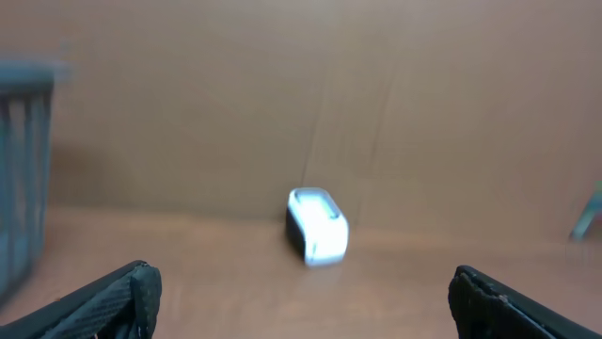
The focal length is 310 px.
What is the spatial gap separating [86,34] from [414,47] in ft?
1.99

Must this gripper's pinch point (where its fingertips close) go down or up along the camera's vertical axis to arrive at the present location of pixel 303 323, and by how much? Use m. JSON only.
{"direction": "down", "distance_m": 0.175}

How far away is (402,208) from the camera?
730 millimetres

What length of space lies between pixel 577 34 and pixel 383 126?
46.6 cm

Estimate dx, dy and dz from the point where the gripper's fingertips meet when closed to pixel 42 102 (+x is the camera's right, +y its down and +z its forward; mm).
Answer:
(-292, -111, 247)

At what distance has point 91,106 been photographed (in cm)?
56.0

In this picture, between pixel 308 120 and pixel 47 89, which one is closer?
pixel 47 89

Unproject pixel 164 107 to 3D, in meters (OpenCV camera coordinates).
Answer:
(-0.261, -0.118, 0.578)

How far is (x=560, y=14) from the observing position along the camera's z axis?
63.6cm

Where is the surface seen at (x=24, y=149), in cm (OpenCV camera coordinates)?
(-30.4, -2.3, 33.2)

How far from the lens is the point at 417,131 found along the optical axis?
67.4 centimetres

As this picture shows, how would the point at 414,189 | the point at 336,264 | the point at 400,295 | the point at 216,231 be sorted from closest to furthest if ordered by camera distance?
the point at 400,295 → the point at 336,264 → the point at 216,231 → the point at 414,189

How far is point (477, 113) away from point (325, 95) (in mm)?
353

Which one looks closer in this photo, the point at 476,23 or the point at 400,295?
the point at 400,295

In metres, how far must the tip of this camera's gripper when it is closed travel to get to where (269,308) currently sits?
0.38

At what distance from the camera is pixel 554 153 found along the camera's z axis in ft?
2.47

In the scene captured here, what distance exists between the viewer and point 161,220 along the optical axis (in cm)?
60.9

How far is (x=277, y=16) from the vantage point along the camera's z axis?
55.6cm

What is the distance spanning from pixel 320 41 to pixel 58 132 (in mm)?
520

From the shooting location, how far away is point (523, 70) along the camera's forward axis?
664 mm

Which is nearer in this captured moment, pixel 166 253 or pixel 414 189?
pixel 166 253

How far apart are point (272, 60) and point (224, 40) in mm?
93

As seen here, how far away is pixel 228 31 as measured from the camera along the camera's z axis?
0.55 m

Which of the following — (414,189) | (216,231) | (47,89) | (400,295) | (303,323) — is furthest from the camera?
(414,189)

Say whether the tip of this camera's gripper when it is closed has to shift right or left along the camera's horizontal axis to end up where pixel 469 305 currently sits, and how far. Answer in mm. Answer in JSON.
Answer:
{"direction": "right", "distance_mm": 48}

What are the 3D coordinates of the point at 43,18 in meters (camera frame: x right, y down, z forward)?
(-0.431, -0.254, 0.506)

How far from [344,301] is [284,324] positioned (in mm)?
108
